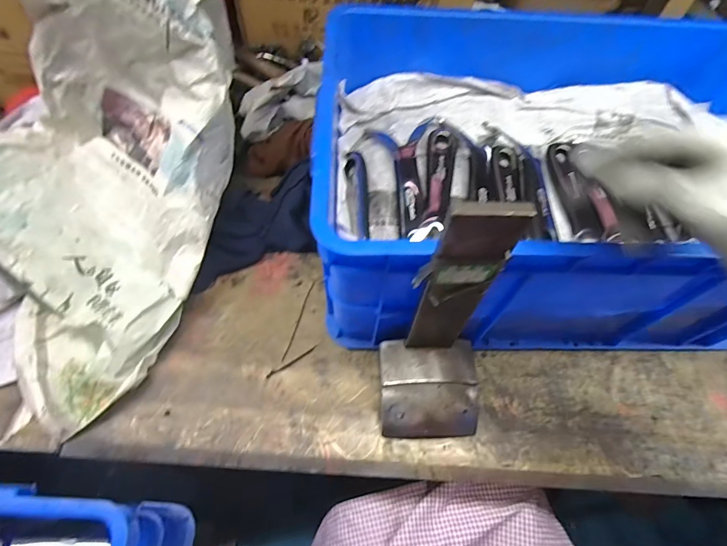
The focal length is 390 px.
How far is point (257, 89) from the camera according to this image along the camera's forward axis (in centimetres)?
56.6

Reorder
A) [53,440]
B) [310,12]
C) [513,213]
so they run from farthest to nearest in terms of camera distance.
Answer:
[310,12] > [53,440] > [513,213]

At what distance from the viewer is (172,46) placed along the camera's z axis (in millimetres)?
396

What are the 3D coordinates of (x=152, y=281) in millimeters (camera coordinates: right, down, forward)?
(-245, 10, 450)

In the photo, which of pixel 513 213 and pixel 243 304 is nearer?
pixel 513 213

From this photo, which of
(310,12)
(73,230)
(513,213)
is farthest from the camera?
(310,12)

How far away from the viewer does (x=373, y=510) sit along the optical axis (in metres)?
0.46

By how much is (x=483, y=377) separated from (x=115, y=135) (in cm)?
52.0

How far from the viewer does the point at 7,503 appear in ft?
1.16

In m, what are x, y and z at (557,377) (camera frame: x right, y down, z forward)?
(0.222, 0.119, 0.445)

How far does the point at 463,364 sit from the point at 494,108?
1.172 feet

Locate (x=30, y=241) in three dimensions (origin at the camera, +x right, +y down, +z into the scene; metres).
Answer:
(-0.358, -0.034, 0.418)

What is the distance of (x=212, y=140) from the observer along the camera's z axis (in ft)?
1.48

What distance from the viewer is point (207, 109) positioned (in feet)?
1.39

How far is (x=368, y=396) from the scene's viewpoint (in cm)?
42.6

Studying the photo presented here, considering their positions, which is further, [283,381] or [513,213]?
[283,381]

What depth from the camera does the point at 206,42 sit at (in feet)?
1.35

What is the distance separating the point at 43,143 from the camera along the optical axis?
1.492 ft

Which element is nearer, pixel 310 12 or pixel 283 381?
pixel 283 381

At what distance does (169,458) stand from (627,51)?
28.76 inches

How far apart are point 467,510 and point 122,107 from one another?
24.25 inches

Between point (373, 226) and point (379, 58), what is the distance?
0.24m

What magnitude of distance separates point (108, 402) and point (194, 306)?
0.13 meters
